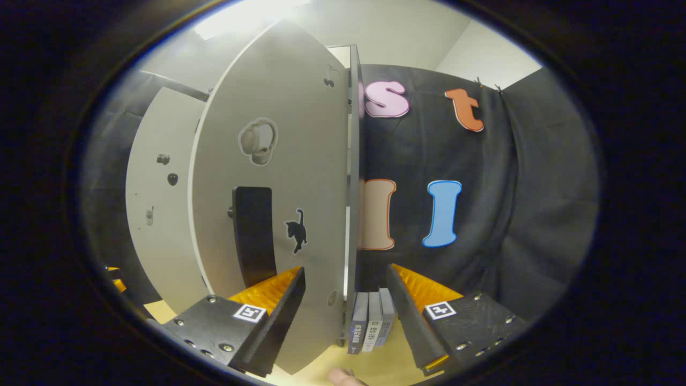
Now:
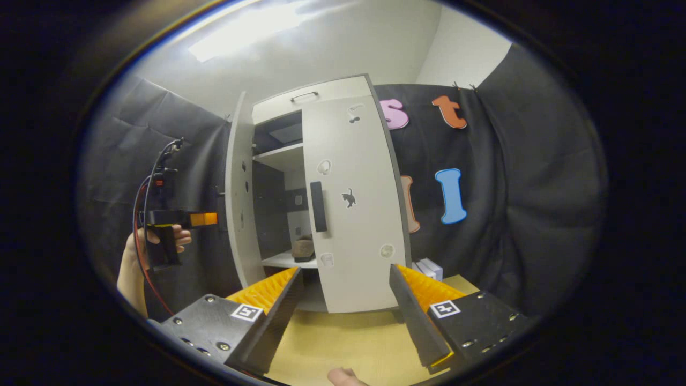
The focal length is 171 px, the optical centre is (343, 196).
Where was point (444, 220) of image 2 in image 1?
[425, 241]
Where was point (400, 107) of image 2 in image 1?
[401, 92]
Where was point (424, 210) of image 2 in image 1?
[404, 227]
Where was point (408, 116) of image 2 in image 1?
[409, 104]
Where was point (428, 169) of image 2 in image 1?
[421, 175]
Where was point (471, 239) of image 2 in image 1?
[453, 267]
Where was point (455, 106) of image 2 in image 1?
[473, 103]
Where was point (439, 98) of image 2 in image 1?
[454, 90]
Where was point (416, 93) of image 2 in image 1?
[427, 79]
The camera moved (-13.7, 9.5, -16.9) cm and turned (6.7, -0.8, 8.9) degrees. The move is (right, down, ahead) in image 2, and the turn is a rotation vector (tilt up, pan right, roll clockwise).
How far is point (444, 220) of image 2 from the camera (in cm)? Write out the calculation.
In image 1: (425, 241)
Lens distortion: too large to triangulate
Estimated depth ≈ 79.2 cm
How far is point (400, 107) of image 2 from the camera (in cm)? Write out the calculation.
In image 1: (401, 92)
Lens distortion: too large to triangulate
Estimated depth ≈ 83.7 cm
